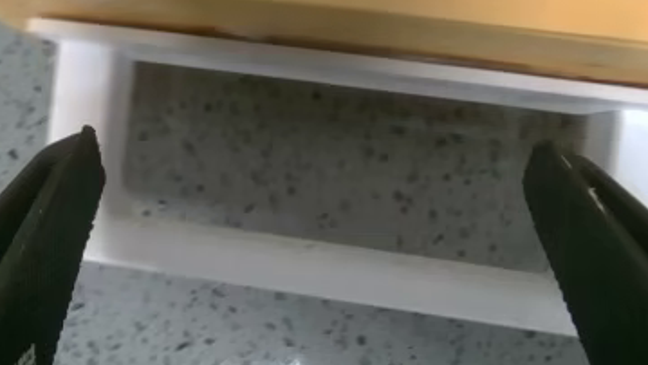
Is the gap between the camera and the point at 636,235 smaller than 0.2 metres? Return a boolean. true
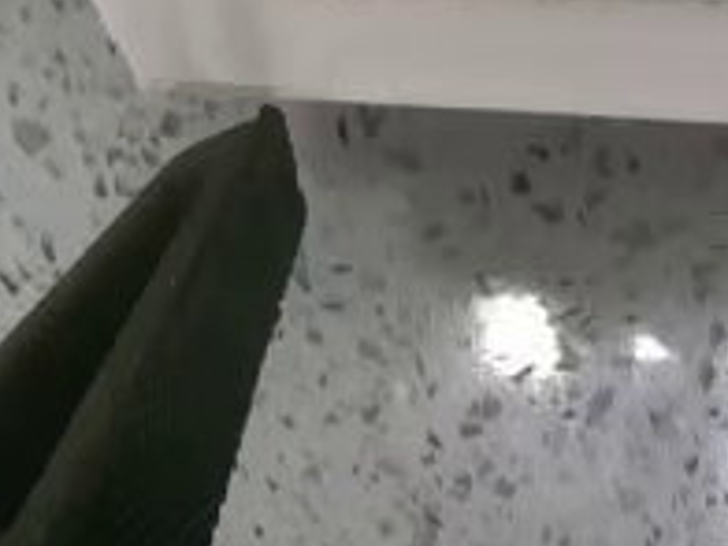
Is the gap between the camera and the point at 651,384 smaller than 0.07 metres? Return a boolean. false
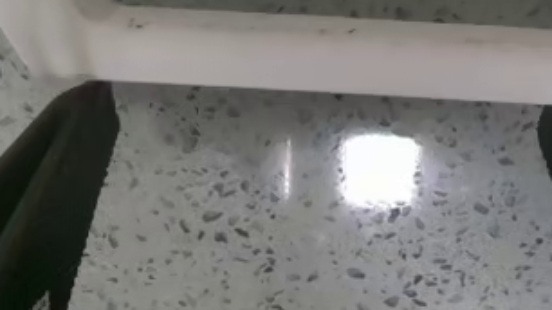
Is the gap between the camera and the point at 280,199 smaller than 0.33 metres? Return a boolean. true
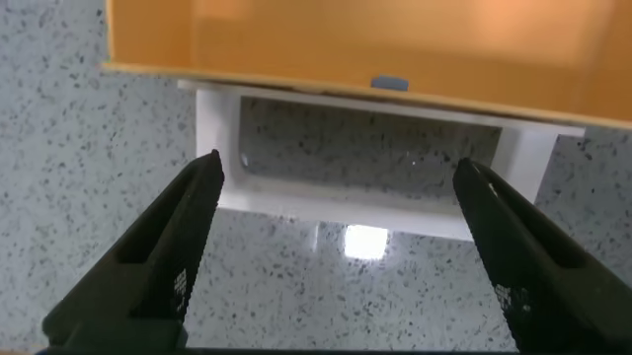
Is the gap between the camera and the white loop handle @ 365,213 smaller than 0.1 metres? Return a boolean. false
